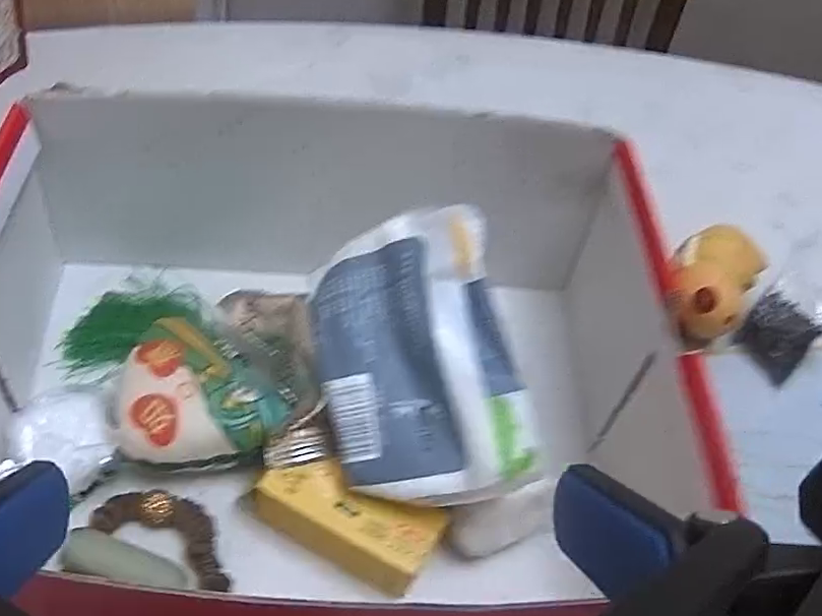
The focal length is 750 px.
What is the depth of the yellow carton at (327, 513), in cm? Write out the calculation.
Real size ≈ 6.9 cm
Opposite edges: (256, 481), (428, 559)
Size in pixels = √((428 - 256)² + (559 - 481)²) = 189 px
Depth = focal length × real size / size in pixels = 750 × 6.9 / 189 = 27.4 cm
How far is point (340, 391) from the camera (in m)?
0.270
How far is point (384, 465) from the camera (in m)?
0.257
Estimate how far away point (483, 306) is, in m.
0.257
